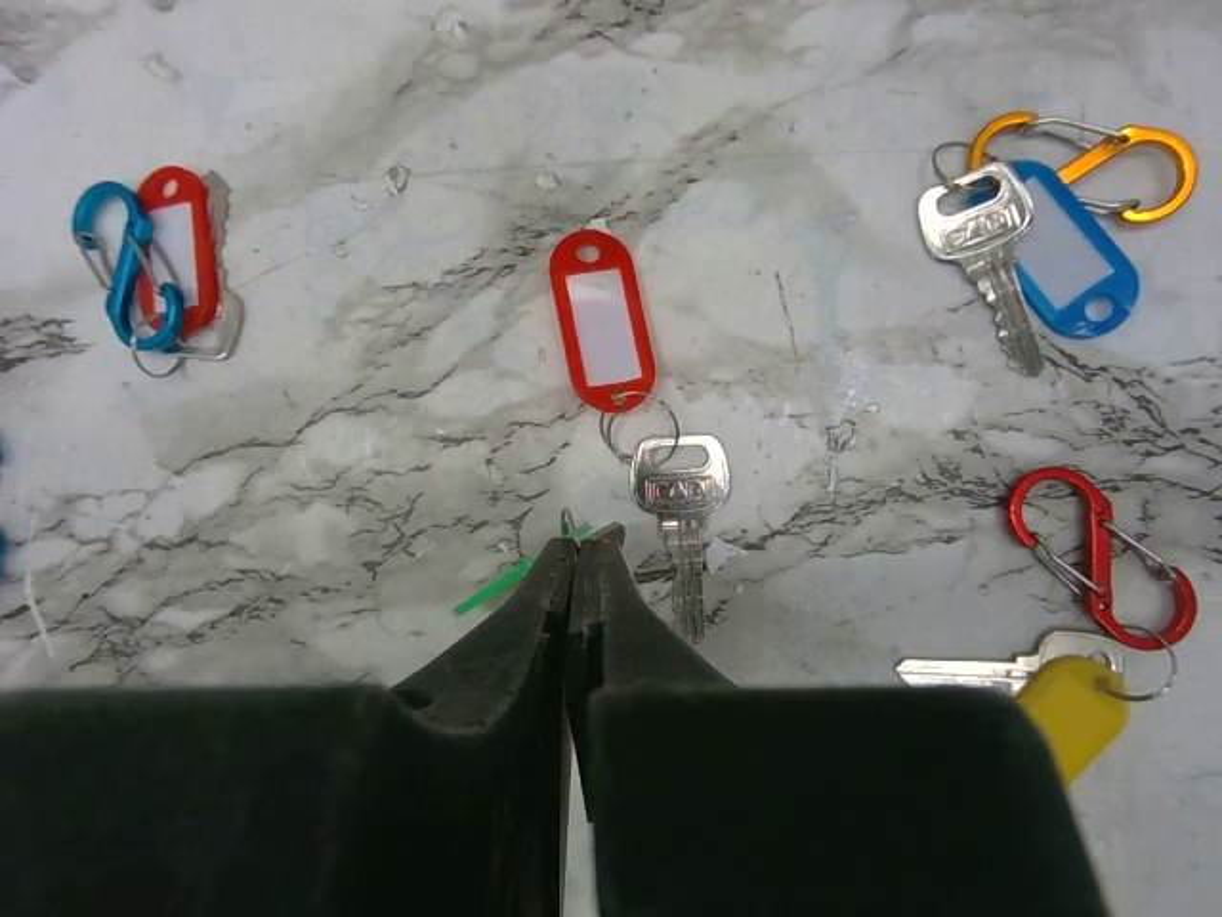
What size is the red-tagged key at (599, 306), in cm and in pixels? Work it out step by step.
Physical size ≈ 4.8 cm
Edges: (584, 229), (620, 411)
Size in pixels = √((620 − 584)² + (411 − 229)²) = 186 px
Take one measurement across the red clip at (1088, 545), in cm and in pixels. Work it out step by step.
Physical size ≈ 5.2 cm
Edges: (1022, 478), (1180, 639)
Size in pixels = √((1180 − 1022)² + (639 − 478)²) = 226 px
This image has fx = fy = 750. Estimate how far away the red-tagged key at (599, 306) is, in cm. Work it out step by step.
Distance = focal length × physical size ÷ size in pixels = 750 × 4.8 ÷ 186 = 19.4 cm
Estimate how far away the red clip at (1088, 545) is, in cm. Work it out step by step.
Distance = focal length × physical size ÷ size in pixels = 750 × 5.2 ÷ 226 = 17.3 cm
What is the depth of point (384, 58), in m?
0.21
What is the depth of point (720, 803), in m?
0.03
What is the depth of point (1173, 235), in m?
0.18
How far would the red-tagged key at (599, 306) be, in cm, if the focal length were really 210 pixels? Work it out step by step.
Distance = focal length × physical size ÷ size in pixels = 210 × 4.8 ÷ 186 = 5.4 cm
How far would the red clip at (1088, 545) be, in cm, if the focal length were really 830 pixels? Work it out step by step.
Distance = focal length × physical size ÷ size in pixels = 830 × 5.2 ÷ 226 = 19.1 cm
